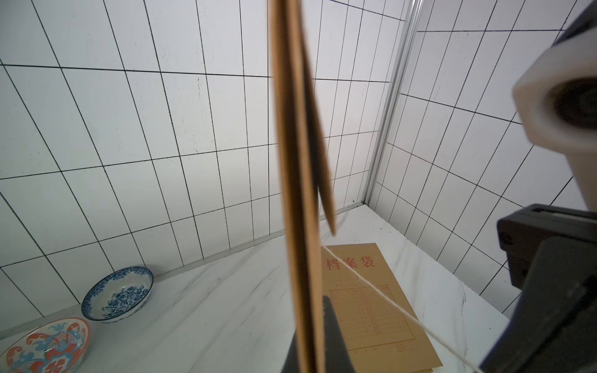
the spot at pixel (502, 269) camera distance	0.573 m
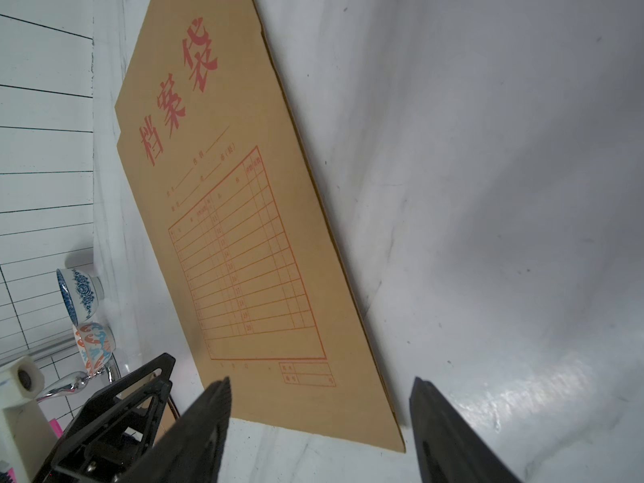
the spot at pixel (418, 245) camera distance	0.126 m
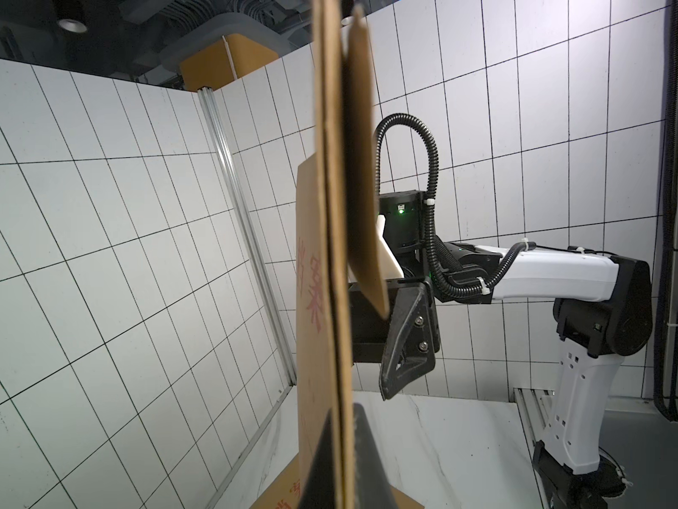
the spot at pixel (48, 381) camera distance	0.458 m
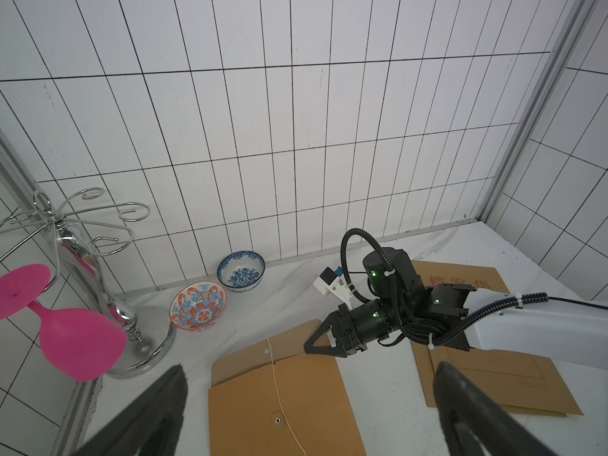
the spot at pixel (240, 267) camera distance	0.692 m
